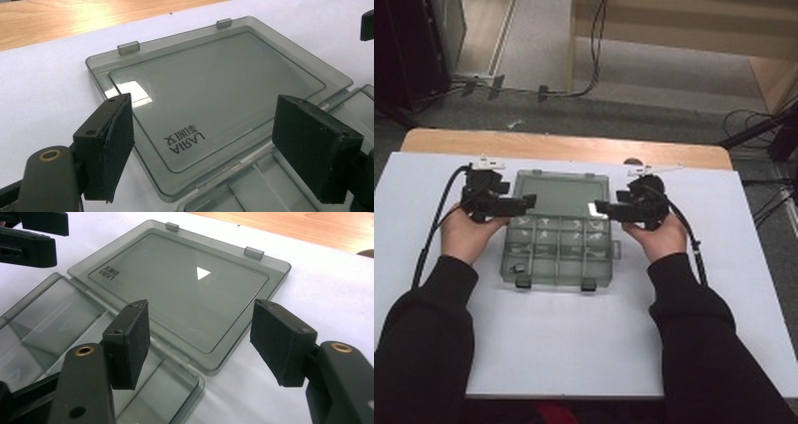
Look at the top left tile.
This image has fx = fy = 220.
The lid at [210, 93] has a depth from the camera of 20.5 cm.
The surface at [81, 67] is at a depth of 19.1 cm.
The depth at the surface at [14, 176] is 13.5 cm.
A straight line from the surface at [268, 81] to the lid at [210, 93] would be 6.8 cm long.
In terms of distance to the camera, between the surface at [18, 103] and the surface at [268, 81] the larger belongs to the surface at [268, 81].
The surface at [145, 124] is at a depth of 17.1 cm.
Along the camera's viewing axis, the surface at [76, 91] is 17.7 cm out.
